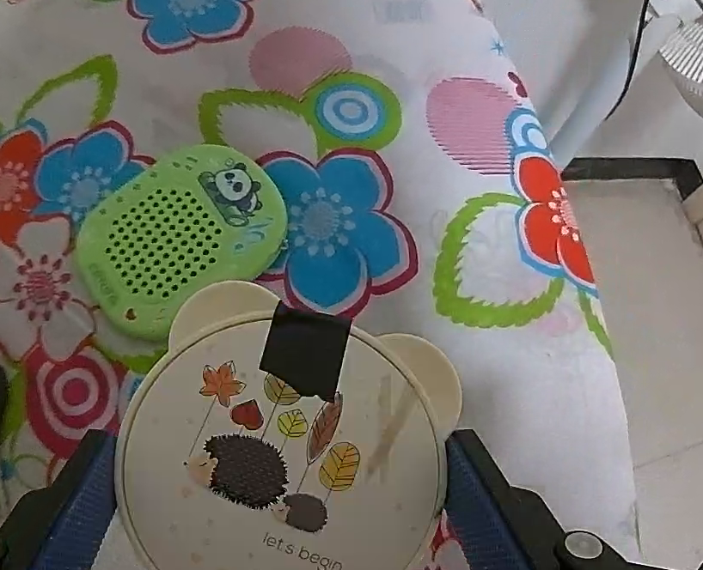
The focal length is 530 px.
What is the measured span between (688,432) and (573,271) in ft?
3.42

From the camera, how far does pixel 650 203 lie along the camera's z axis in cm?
115.7

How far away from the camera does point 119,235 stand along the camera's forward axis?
213mm

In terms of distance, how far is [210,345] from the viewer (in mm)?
115

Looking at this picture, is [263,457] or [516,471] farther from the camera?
[516,471]

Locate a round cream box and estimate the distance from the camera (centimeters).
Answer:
(281,479), 10.7 centimeters

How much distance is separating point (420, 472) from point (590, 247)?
1.13 metres

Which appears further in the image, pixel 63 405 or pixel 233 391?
pixel 63 405

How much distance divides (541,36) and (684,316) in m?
0.77

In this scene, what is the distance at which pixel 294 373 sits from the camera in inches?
4.51

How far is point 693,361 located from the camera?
3.386 ft

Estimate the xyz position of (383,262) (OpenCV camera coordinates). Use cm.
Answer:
(1.4, -1.0, 22.7)

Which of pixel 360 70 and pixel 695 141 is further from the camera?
pixel 695 141

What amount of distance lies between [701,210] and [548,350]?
46.88 inches

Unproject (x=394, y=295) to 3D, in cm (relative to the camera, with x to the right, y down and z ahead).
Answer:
(1.8, 0.4, 22.3)

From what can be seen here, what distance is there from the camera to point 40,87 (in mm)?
250

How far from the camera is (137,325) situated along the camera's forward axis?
0.661ft

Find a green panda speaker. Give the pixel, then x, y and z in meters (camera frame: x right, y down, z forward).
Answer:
(182, 244), at (-0.071, -0.018, 0.216)

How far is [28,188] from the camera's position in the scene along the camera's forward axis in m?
0.23
